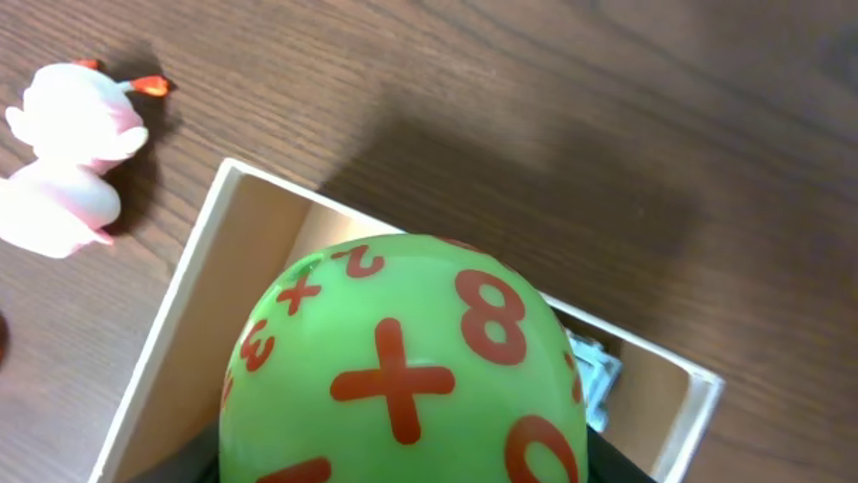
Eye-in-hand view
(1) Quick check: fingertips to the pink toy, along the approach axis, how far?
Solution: 152 mm
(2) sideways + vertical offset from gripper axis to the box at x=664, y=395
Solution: 98 mm to the right; 48 mm down
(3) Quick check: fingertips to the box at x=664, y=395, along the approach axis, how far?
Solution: 61 mm
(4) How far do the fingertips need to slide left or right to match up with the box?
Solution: 98 mm to the right
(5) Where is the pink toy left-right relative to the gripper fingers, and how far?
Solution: 181 mm to the left
